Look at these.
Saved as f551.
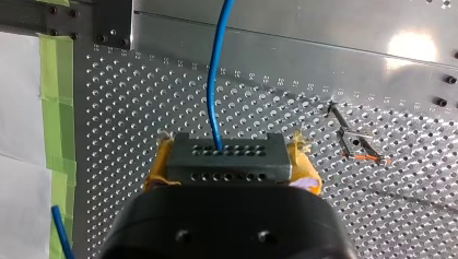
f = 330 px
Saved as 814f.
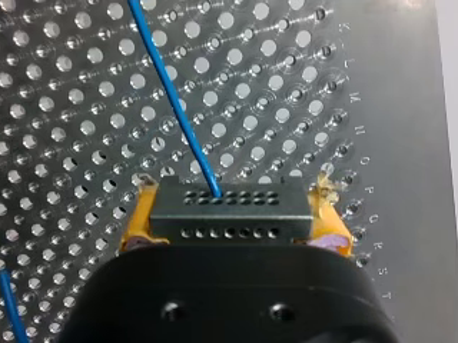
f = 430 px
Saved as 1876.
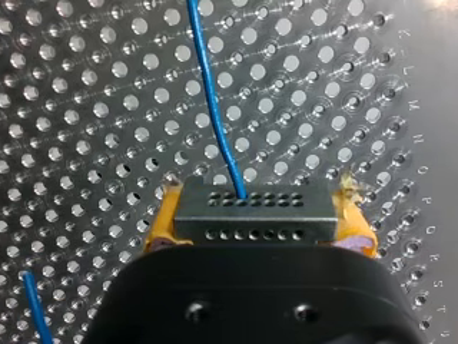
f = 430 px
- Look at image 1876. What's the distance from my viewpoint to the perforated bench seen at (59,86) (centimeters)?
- 27.4 cm
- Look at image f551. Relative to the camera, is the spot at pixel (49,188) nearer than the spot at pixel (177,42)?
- Nope
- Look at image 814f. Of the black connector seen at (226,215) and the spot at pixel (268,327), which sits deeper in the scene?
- The black connector seen at (226,215)
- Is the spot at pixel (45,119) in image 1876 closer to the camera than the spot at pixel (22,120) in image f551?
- Yep
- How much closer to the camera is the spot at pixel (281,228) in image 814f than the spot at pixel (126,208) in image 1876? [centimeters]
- 17.8 cm
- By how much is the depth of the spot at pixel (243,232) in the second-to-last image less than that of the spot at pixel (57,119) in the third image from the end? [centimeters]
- 38.8 cm
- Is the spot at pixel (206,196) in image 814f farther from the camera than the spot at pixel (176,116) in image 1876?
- Nope
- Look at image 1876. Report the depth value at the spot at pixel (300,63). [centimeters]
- 24.6 cm
